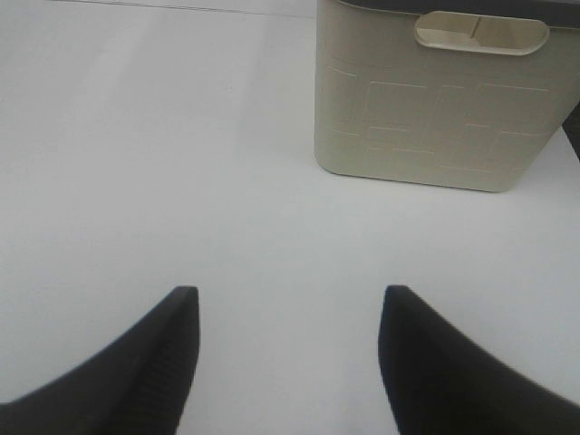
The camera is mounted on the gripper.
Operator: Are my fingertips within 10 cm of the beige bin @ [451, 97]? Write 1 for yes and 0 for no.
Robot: 0
